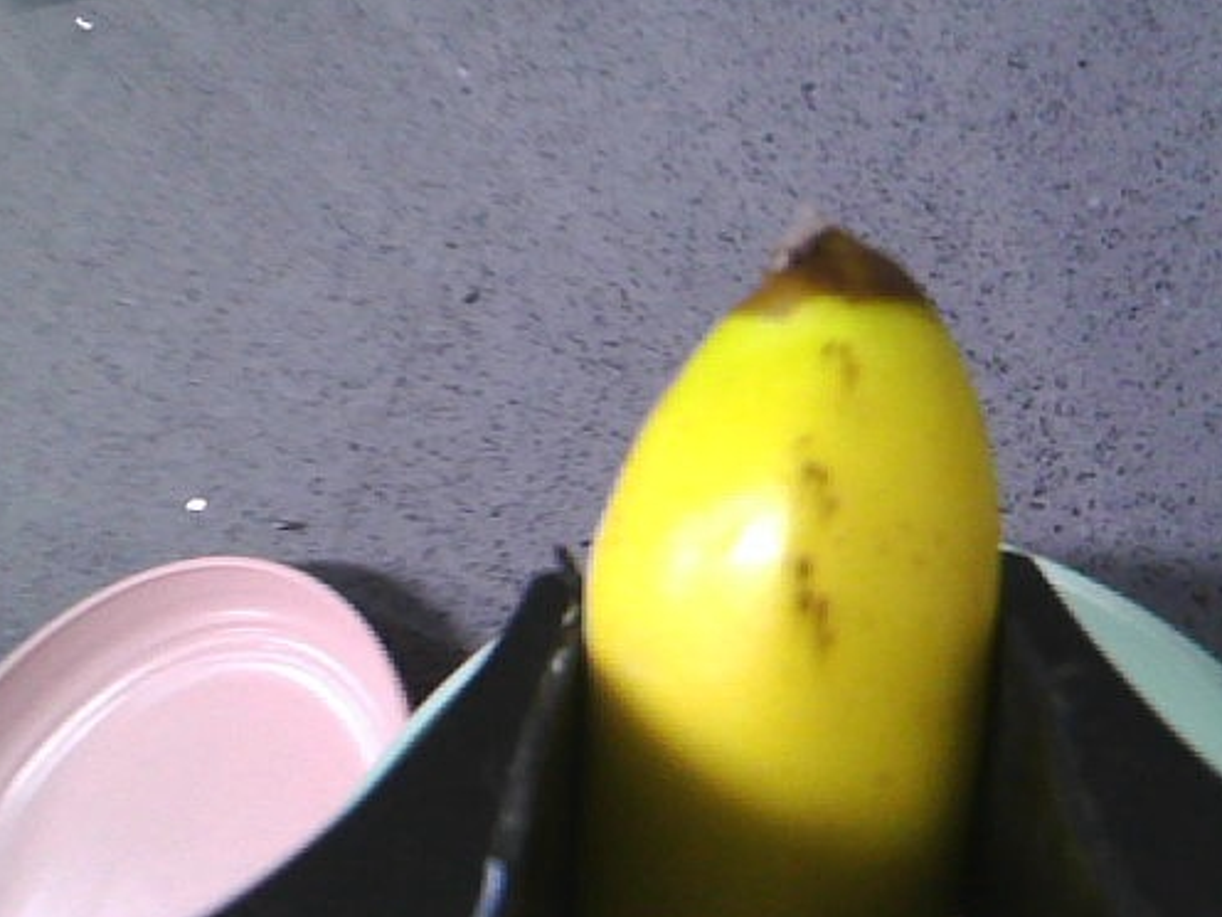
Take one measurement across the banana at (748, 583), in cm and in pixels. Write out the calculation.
Physical span ≈ 3.2 cm
Edges: (587, 579), (996, 590)
Span in pixels = √((996 − 587)² + (590 − 579)²) = 409 px
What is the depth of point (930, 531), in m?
0.088
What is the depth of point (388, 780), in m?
0.076
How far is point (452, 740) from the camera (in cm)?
8.0
